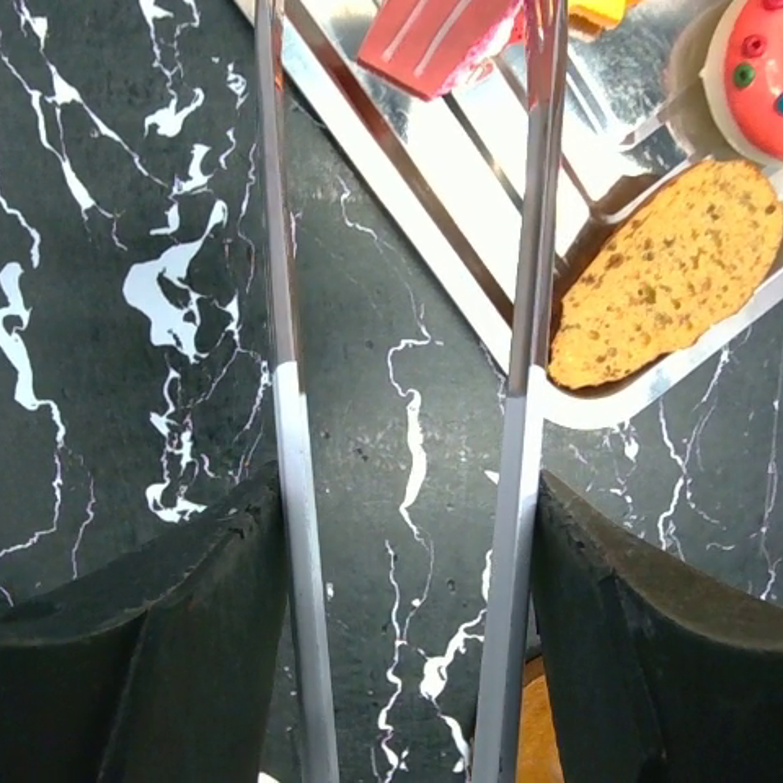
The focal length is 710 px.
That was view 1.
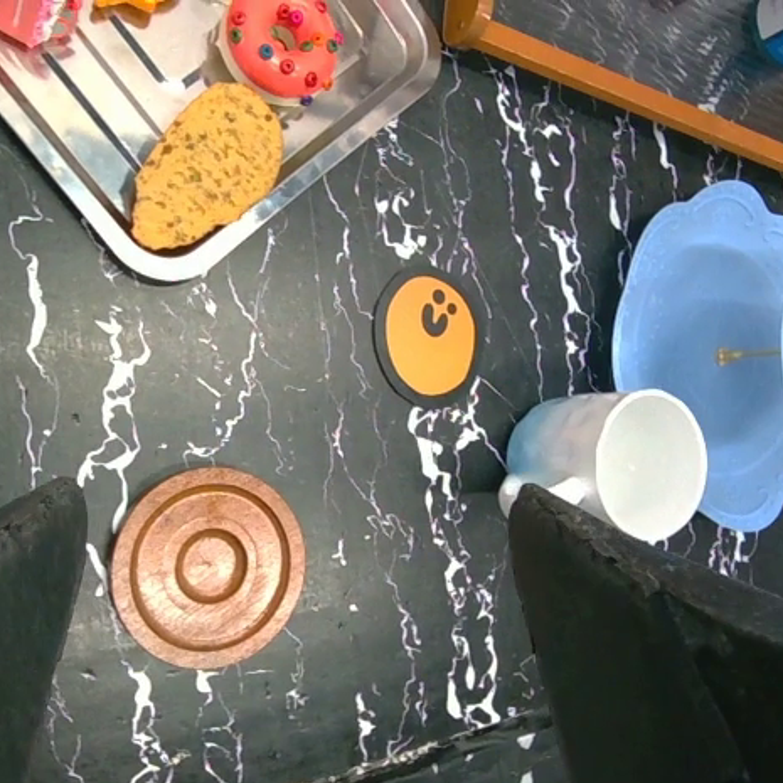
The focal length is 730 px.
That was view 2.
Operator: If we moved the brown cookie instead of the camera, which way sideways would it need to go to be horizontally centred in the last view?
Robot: Right
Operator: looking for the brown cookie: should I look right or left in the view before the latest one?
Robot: Right
